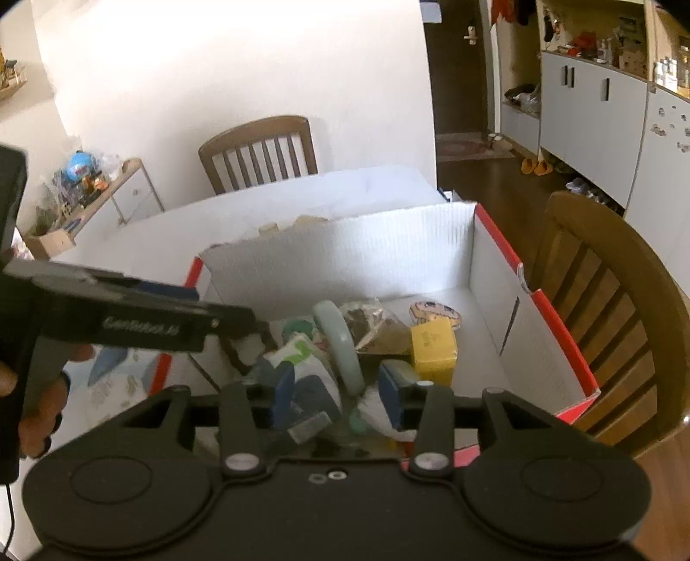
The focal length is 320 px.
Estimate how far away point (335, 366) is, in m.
0.238
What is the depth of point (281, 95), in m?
1.080
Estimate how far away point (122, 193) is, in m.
1.030
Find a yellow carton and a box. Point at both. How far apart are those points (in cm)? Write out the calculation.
Yellow carton: at (434, 349), depth: about 21.7 cm
Box: at (446, 254), depth: about 32.1 cm
Offset across the image: about 9.3 cm
Depth offset = 32.1 - 21.7 = 10.4 cm
Distance = sqrt(offset across the image^2 + depth offset^2) = sqrt(9.3^2 + 10.4^2) = 14.0 cm
